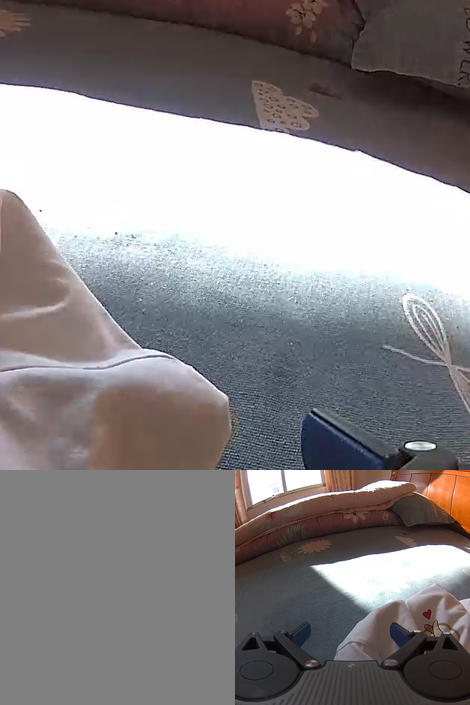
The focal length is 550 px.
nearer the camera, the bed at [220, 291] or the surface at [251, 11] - The bed at [220, 291].
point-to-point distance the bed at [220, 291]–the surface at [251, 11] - 0.554 metres.
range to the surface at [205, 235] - 0.348 metres.
